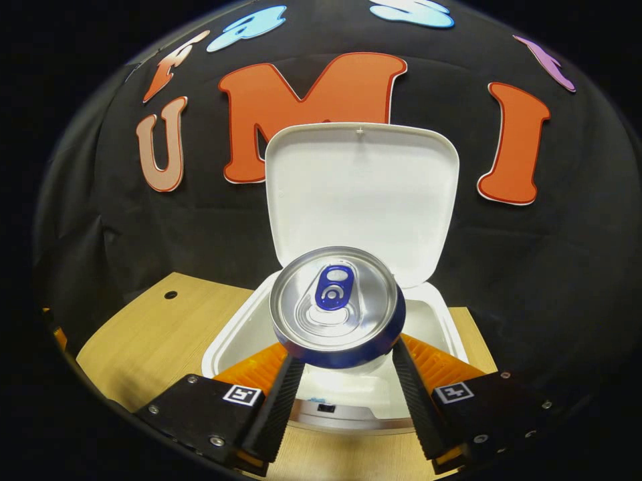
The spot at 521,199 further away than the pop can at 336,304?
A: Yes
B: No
A

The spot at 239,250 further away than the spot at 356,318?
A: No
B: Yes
B

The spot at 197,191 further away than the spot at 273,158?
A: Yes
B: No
A

